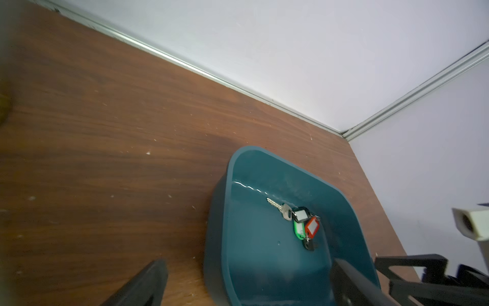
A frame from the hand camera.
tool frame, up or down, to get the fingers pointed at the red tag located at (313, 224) Down
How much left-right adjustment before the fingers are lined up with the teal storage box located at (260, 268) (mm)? Right: 20 millimeters
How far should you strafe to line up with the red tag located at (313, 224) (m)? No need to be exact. Right: 0.12 meters
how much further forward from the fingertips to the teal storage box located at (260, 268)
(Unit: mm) 75 millimeters
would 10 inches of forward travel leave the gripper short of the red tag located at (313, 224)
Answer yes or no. No
